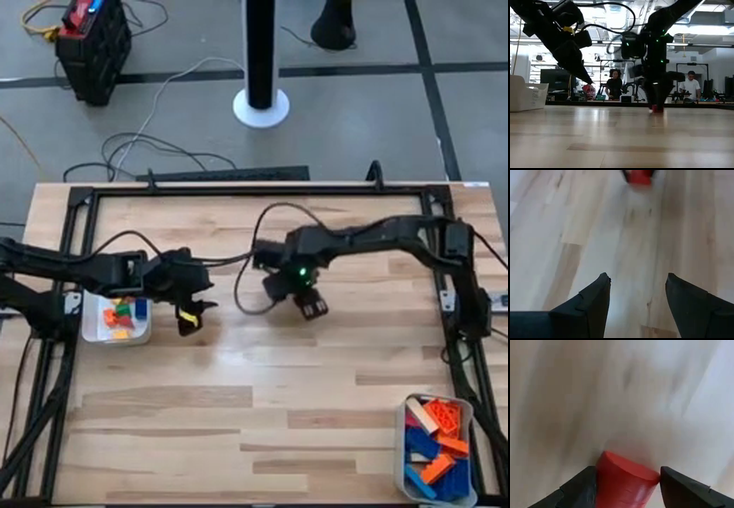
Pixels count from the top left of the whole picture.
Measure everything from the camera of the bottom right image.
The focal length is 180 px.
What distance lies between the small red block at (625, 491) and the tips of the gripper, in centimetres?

1.4

